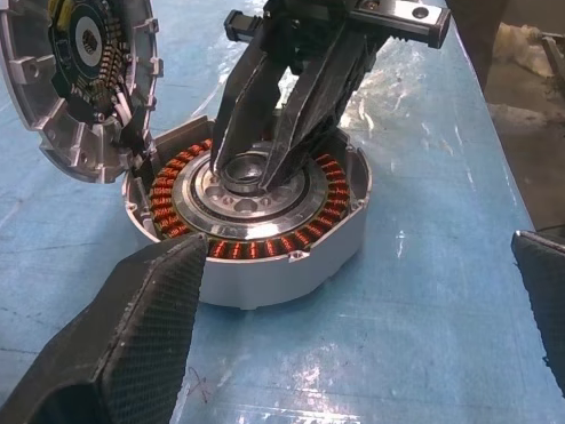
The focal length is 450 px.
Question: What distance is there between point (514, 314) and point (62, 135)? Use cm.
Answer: 16.0

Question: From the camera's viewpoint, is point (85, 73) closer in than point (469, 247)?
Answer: Yes

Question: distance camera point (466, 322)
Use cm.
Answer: 15.5

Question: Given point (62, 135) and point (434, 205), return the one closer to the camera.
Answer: point (62, 135)

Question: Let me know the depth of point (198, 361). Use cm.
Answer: 14.6

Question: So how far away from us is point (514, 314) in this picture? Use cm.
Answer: 15.7

